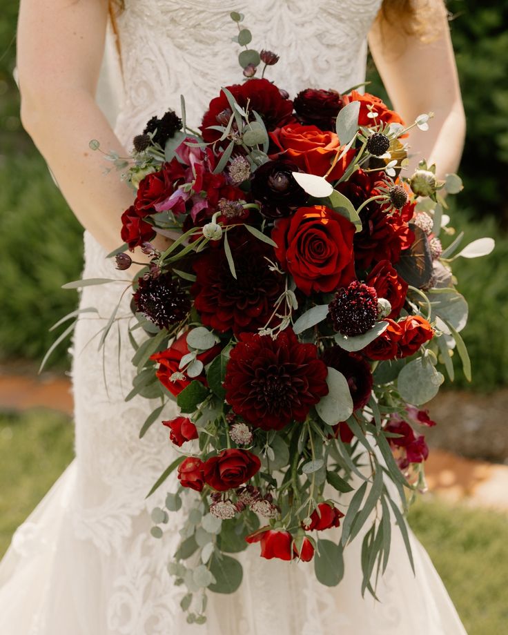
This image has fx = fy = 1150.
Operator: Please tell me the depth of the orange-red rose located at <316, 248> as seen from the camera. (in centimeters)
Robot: about 114.5 centimeters
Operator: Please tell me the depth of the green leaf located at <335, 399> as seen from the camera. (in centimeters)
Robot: about 115.5 centimeters
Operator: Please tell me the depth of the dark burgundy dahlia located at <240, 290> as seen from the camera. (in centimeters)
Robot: about 116.6 centimeters
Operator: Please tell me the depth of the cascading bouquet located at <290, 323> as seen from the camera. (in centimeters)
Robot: about 120.3 centimeters
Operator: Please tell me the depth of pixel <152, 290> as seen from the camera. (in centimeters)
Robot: about 119.0 centimeters
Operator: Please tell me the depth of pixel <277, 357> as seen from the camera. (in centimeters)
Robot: about 113.6 centimeters
